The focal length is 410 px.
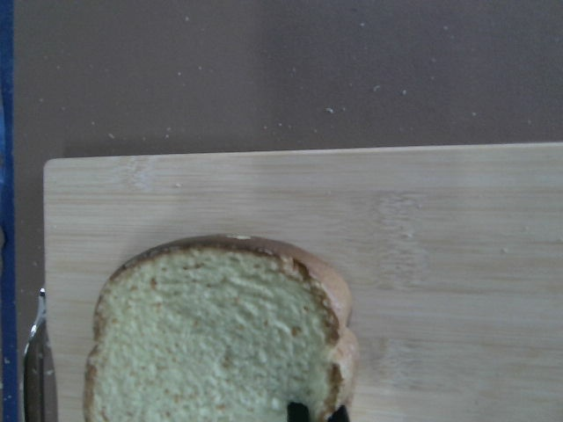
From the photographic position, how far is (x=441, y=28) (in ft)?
0.546

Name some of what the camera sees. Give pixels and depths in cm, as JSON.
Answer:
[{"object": "wooden cutting board", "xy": [440, 264], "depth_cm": 15.3}, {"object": "tan bread slice", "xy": [210, 343], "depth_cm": 15.4}]

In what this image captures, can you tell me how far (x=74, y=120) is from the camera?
0.207 metres

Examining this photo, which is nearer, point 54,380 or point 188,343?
point 188,343

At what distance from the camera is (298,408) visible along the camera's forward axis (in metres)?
0.144

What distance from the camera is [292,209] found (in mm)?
166

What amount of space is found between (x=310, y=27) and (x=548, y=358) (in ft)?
0.528

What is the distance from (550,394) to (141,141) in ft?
0.657

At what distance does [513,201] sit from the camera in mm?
148

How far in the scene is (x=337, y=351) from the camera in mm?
142

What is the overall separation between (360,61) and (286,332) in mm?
115

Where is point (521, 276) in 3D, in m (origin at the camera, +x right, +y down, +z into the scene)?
(0.086, 0.024, 0.147)

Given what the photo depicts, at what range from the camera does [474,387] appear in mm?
151

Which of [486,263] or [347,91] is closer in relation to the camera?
[486,263]

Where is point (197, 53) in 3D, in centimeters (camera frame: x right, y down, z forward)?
(-4.0, -7.4, 19.1)

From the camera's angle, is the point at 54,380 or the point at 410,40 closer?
the point at 410,40

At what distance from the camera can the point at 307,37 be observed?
179 millimetres

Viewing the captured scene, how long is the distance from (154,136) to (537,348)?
183 millimetres
